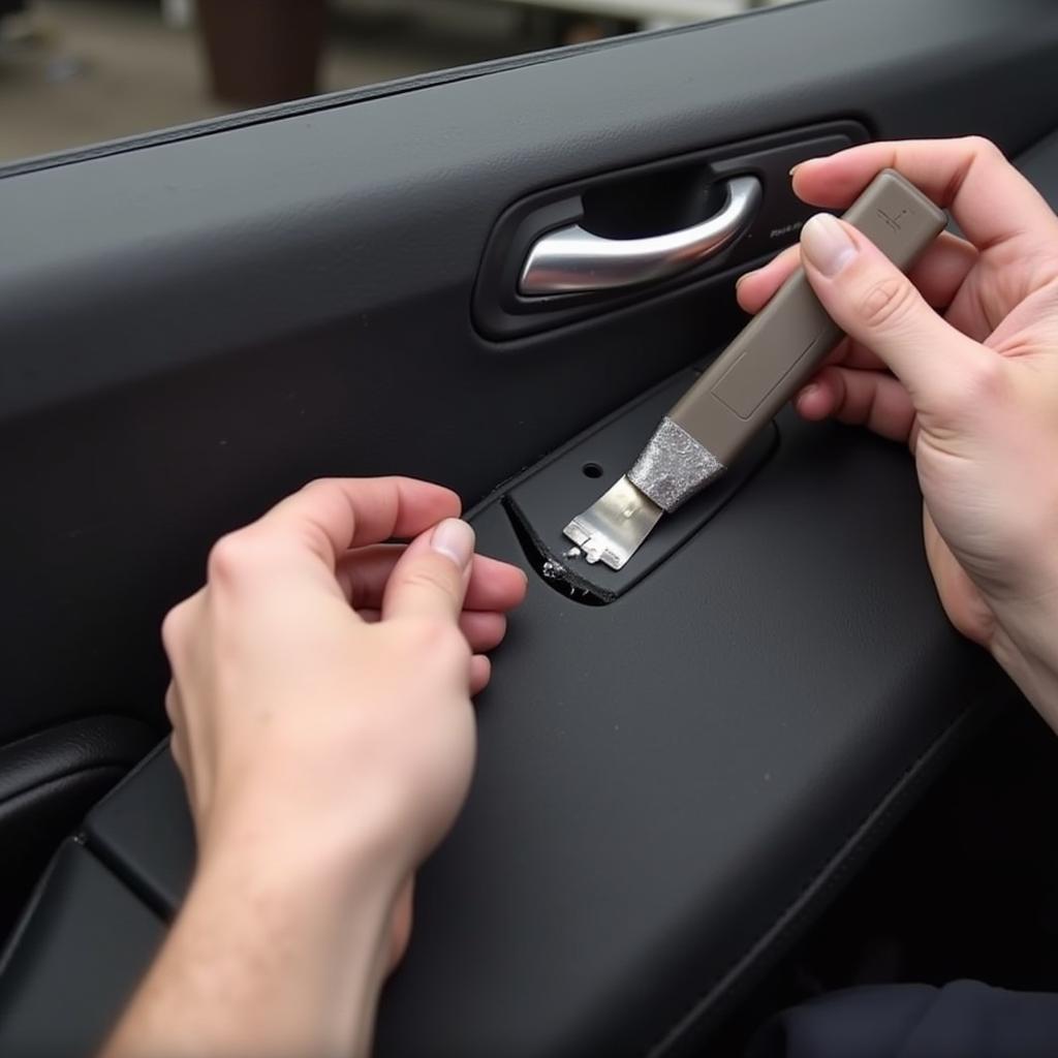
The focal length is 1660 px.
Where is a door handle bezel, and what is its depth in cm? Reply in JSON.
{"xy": [600, 186], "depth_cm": 58.1}
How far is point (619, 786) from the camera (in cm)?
51.8
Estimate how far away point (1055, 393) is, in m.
0.532
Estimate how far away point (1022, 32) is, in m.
0.653
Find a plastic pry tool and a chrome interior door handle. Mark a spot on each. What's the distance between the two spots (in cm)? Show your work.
Plastic pry tool: at (745, 385), depth ≈ 57.5 cm
Chrome interior door handle: at (632, 256), depth ≈ 58.5 cm
Offset across the image ≈ 6.0 cm
Depth offset = 58.5 − 57.5 = 1.0 cm
Straight-line distance = √(offset across the image² + depth offset²) = √(6.0² + 1.0²) = 6.1 cm
